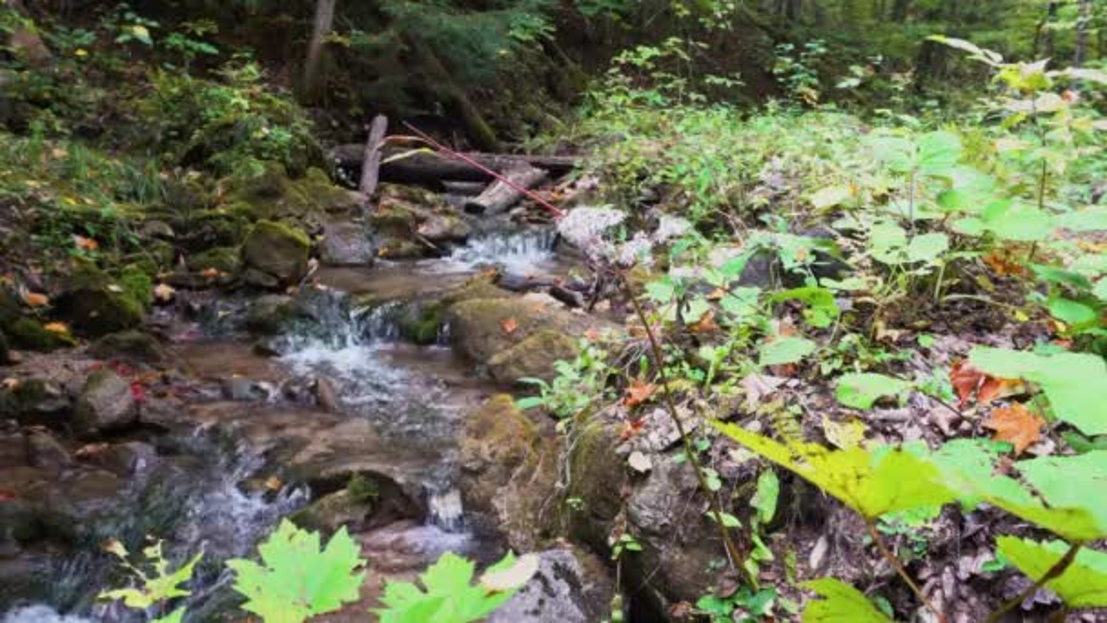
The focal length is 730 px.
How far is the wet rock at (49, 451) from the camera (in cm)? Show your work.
Edges: (28, 454), (72, 454)
Actual span ≈ 25.4 cm
Apparent span = 72 - 28 = 44 px
Distance from the camera = focal length * actual span / apparent span = 730 * 25.4 / 44 = 421.4 cm
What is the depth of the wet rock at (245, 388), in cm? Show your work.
Edges: (222, 392), (263, 392)
Actual span ≈ 30.0 cm
Apparent span = 263 - 222 = 41 px
Distance from the camera = focal length * actual span / apparent span = 730 * 30.0 / 41 = 534.1 cm
